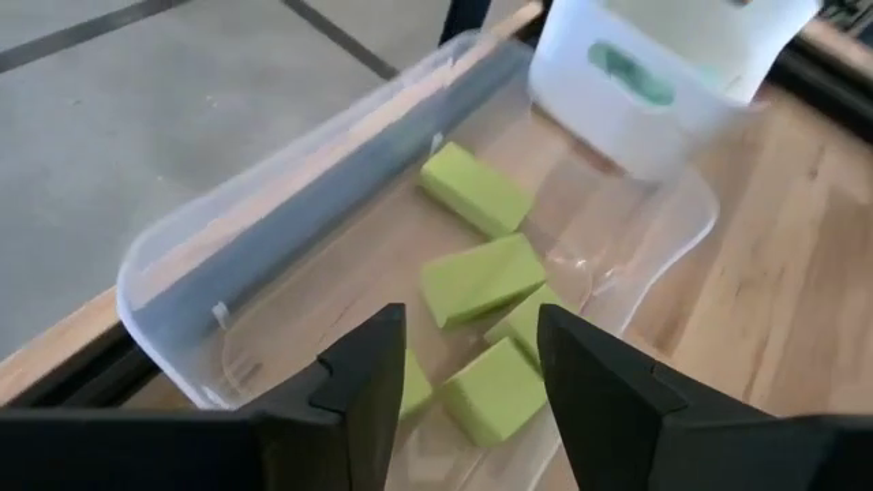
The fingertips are 10 centimetres off the table.
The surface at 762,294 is 0 centimetres above the table.
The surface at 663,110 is 5 centimetres above the table.
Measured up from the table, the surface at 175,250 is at 6 centimetres.
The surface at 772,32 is 6 centimetres above the table.
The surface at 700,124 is 6 centimetres above the table.
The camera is 20 centimetres above the table.
